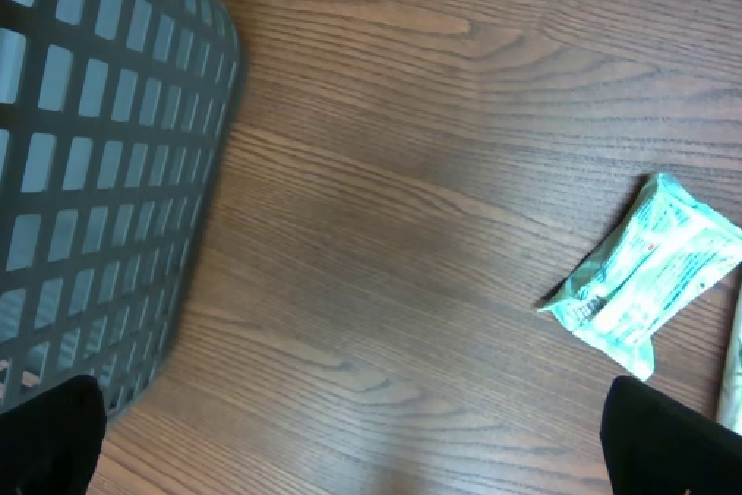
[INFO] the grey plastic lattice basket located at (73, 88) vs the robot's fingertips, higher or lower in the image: higher
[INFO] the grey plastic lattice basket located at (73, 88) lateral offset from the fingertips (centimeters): left 11.7
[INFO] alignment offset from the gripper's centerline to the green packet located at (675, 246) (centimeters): right 21.7, down 7.0
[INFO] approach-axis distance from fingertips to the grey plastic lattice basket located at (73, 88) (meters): 0.141
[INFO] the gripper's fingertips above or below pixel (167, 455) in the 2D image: above
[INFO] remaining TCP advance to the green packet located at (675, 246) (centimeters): 20.5
